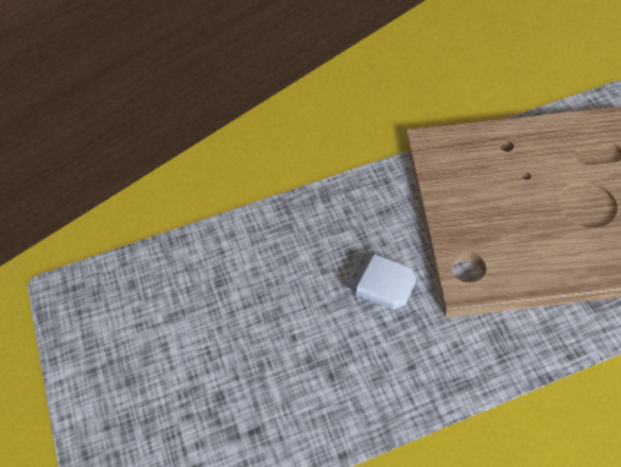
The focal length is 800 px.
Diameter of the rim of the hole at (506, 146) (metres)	0.012
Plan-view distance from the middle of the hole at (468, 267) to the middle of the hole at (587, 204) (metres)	0.109
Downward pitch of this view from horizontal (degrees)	55
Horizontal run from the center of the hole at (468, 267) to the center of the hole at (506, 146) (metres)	0.121
